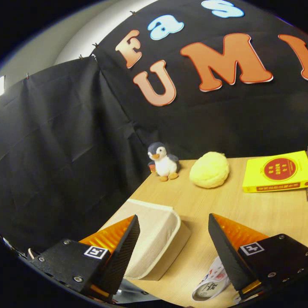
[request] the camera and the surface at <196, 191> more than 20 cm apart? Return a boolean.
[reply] True
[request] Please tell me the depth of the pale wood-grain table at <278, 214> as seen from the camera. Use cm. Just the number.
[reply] 25.9
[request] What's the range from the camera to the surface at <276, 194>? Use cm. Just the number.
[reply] 32.5
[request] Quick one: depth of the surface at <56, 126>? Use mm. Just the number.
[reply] 846
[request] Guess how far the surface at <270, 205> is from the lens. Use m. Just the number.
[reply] 0.306
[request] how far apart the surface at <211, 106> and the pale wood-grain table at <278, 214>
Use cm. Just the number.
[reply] 64.5
